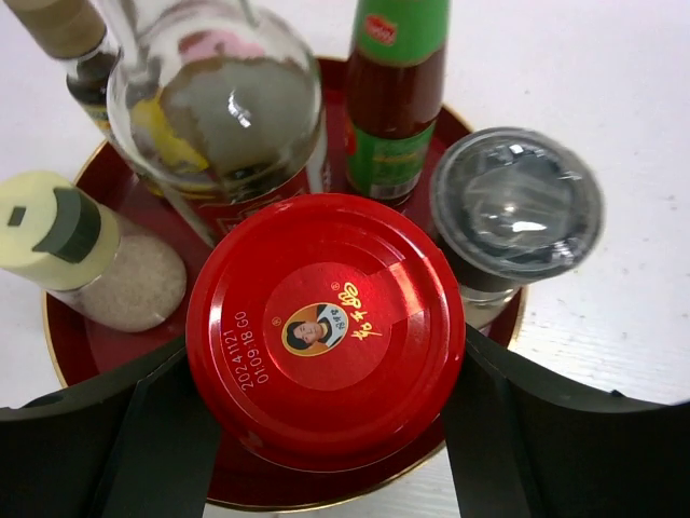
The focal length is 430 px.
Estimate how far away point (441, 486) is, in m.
0.241
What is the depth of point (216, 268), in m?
0.098
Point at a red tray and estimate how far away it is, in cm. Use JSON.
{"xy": [87, 350], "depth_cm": 26.1}
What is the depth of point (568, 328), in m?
0.272
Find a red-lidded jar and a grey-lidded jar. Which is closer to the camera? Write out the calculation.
Red-lidded jar: at (327, 323), depth ≈ 9.7 cm
Grey-lidded jar: at (94, 259), depth ≈ 19.4 cm
Comparison: 9.7 < 19.4
Closer to the camera: red-lidded jar
